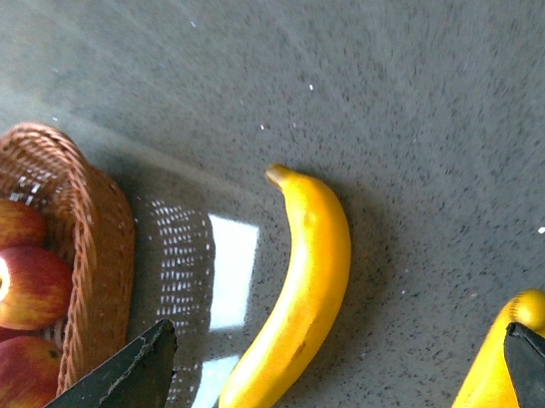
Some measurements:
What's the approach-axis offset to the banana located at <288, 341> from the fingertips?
11.3 centimeters
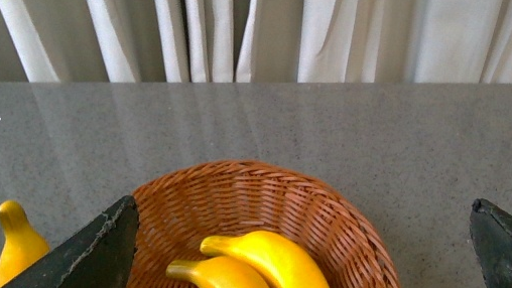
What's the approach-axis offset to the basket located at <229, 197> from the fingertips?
21.3 centimeters
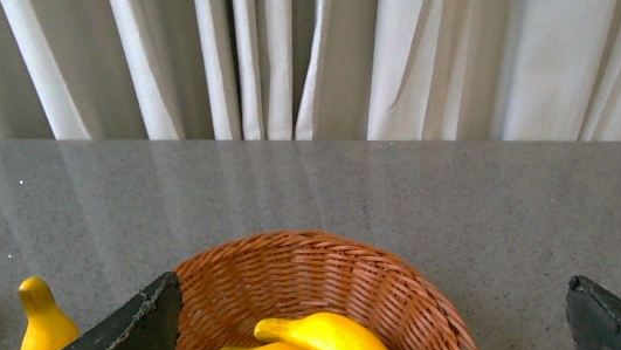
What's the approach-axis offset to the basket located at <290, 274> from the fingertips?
21.3 centimeters
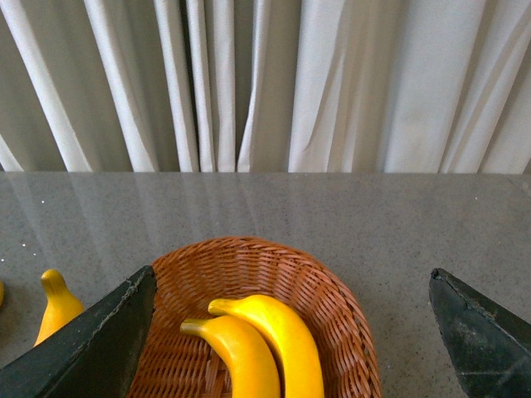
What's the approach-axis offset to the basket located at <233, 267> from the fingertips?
21.3 centimeters
